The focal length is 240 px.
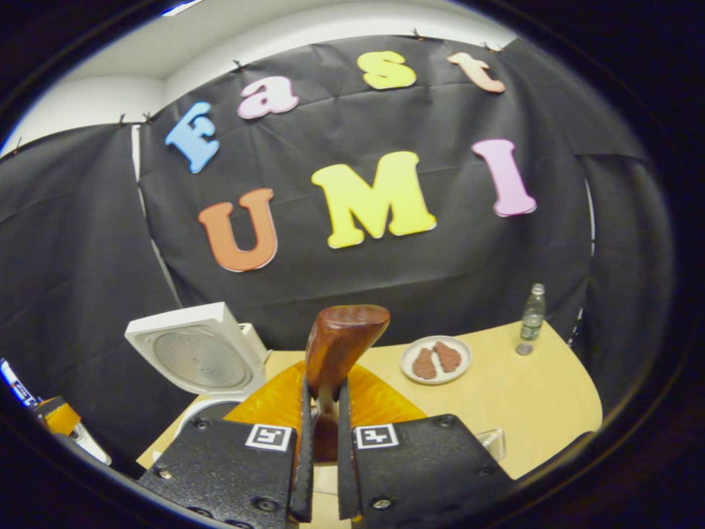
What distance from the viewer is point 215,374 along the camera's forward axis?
33.7cm

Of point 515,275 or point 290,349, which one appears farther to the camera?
point 290,349

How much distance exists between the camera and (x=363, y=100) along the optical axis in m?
0.64

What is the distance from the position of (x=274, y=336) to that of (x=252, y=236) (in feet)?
1.47

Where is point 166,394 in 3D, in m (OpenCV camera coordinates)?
(-0.831, 0.687, 0.656)

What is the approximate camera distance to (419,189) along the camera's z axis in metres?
0.70

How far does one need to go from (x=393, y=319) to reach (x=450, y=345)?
0.23m

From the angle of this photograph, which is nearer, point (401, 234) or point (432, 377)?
point (432, 377)

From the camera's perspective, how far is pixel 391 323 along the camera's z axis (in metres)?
0.79

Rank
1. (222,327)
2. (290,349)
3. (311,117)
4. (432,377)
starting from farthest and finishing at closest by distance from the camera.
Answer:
(290,349) > (311,117) > (432,377) > (222,327)

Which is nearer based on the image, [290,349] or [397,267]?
[397,267]

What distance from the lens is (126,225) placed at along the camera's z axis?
0.61 metres

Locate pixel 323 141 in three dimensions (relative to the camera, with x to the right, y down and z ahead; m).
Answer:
(-0.083, -0.471, 0.688)

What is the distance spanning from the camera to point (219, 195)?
28.91 inches

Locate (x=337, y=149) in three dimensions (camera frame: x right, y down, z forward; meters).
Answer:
(-0.038, -0.433, 0.694)

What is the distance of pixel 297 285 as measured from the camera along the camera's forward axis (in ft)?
2.62

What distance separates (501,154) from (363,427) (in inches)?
36.03

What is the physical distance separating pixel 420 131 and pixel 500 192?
0.35 metres

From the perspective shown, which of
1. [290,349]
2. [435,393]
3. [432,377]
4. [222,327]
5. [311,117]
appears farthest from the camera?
[290,349]

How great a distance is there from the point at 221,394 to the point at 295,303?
1.559 ft

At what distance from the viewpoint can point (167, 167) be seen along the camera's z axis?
667 mm

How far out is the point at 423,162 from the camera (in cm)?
68.2

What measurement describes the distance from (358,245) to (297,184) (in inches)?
12.12
